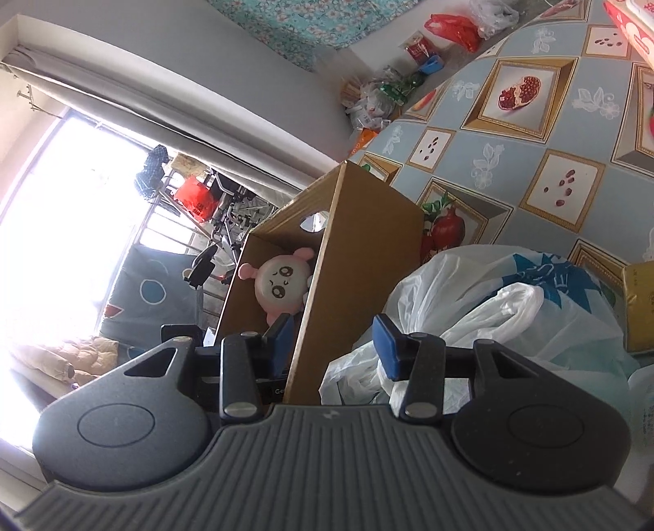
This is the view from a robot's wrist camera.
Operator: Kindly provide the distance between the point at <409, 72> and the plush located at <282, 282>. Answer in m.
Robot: 1.72
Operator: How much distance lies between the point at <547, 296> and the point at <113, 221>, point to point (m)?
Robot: 3.06
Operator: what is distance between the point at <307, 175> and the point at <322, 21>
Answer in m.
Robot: 1.00
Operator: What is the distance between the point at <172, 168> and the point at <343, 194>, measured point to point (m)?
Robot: 2.84
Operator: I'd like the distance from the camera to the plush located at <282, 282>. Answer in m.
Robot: 0.49
